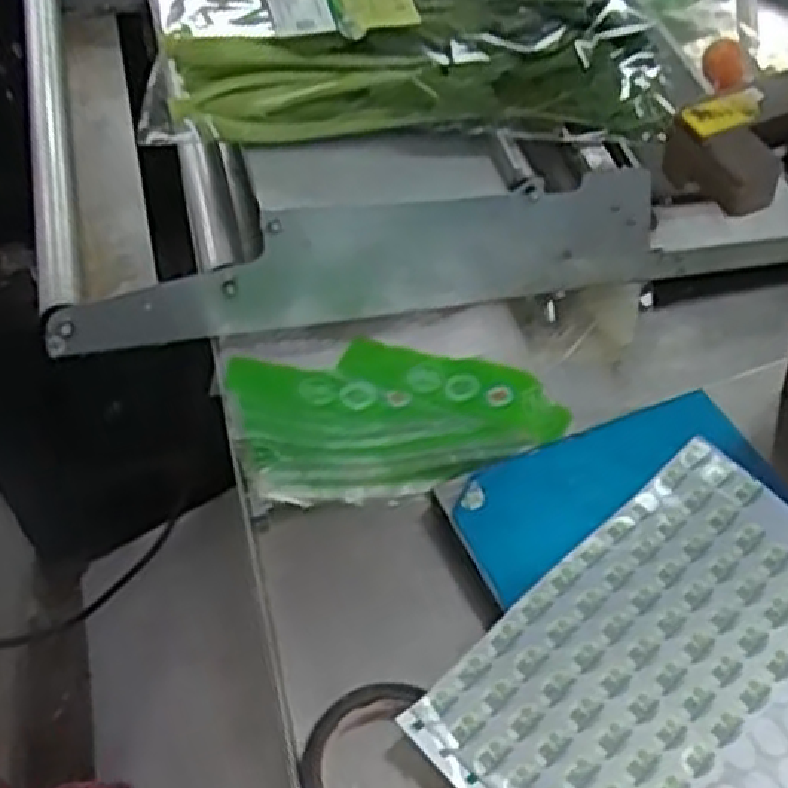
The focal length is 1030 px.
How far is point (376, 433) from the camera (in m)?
0.661
